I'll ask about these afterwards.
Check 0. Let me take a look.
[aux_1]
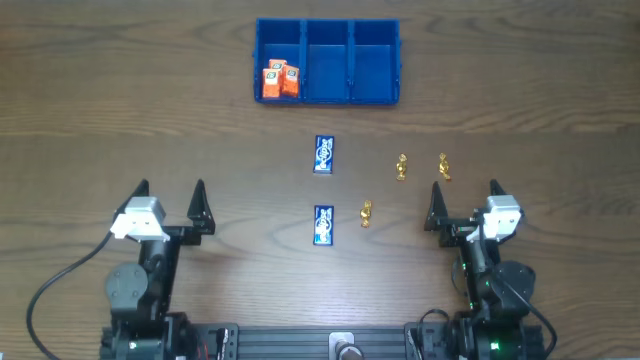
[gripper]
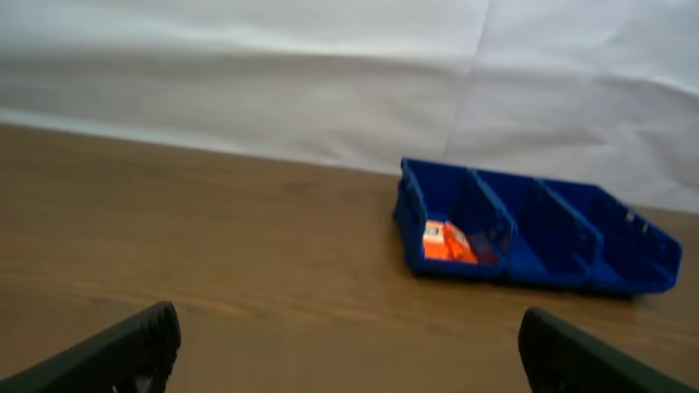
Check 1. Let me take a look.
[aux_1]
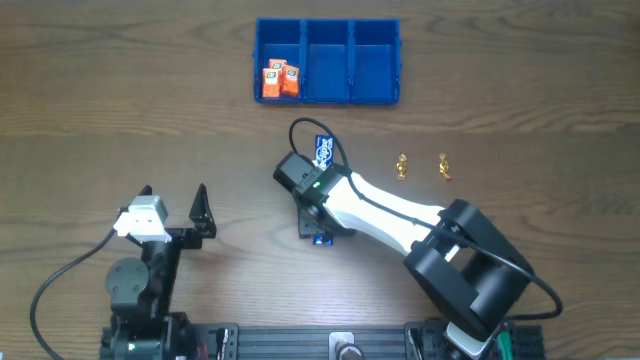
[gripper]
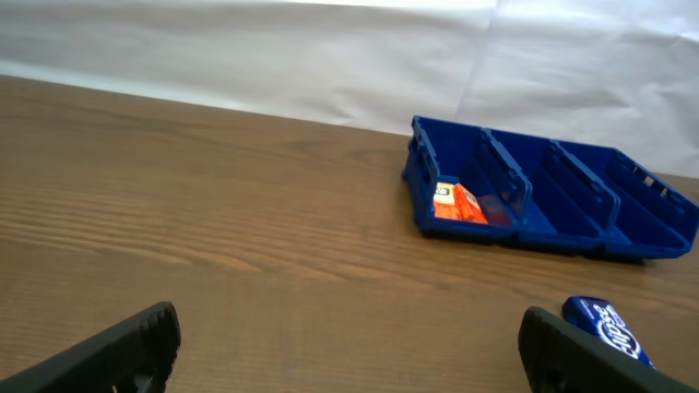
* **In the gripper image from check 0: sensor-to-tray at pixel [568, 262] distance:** 16.0 in
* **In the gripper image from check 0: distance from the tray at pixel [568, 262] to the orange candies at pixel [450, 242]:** 5.5 in
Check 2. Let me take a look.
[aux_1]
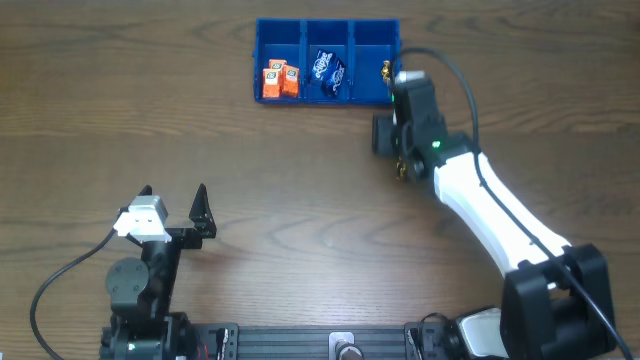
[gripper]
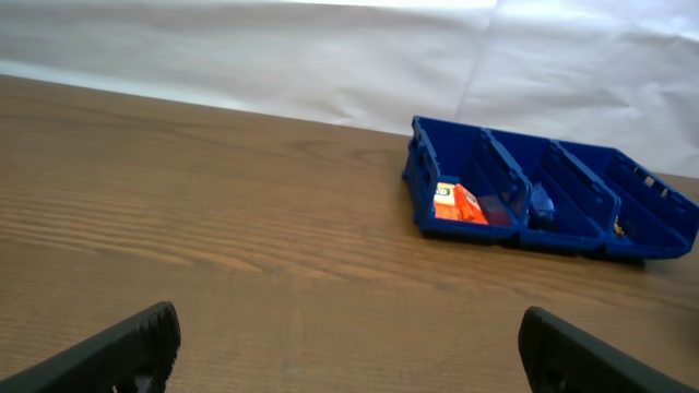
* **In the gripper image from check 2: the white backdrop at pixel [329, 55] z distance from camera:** 21.2 in
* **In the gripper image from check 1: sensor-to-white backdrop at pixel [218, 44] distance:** 21.0 in
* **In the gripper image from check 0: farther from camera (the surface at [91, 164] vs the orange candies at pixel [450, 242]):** The surface at [91, 164]
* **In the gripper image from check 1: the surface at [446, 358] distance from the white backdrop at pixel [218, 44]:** 20.3 in
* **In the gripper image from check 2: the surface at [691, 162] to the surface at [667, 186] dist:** 14.3 in
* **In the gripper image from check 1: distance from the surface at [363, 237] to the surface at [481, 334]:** 5.6 in
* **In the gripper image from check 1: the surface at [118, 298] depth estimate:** 10.6 in
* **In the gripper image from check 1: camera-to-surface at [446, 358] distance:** 10.7 in
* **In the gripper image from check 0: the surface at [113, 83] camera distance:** 21.8 in
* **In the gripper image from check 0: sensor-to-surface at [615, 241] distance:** 18.1 in
